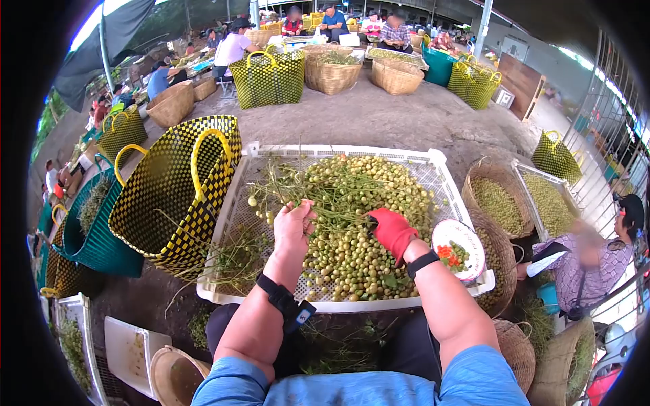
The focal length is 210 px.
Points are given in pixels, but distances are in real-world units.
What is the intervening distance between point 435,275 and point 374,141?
1.256 metres

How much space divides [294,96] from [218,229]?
1554 mm

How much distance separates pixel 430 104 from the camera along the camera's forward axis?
202.0 centimetres

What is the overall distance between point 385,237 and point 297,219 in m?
0.184

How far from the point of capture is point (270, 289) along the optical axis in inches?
11.71

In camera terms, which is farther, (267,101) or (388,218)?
(267,101)

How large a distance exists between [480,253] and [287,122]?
156.5cm

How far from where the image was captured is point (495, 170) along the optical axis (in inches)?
49.26

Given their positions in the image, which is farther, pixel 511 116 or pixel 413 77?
pixel 511 116

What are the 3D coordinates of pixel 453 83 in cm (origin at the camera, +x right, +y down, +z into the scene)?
(136.9, -165.1, 203.9)

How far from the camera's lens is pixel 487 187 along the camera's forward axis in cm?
104.9

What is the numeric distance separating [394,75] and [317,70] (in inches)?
30.44

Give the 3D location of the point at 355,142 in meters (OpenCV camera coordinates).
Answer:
(0.066, -0.479, 1.381)

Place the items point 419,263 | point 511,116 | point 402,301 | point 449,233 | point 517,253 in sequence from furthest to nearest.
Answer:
point 511,116 → point 517,253 → point 449,233 → point 402,301 → point 419,263

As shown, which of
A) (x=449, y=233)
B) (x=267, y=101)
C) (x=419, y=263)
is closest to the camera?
(x=419, y=263)

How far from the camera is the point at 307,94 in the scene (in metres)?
1.848

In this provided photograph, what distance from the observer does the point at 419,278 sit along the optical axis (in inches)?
14.25

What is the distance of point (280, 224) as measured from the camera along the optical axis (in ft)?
1.177

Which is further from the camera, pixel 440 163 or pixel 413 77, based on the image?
pixel 413 77

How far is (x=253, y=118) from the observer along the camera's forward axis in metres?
1.613

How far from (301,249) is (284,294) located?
85mm

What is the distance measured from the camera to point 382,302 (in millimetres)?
458

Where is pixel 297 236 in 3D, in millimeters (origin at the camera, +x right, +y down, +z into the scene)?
(-85, 43, 353)
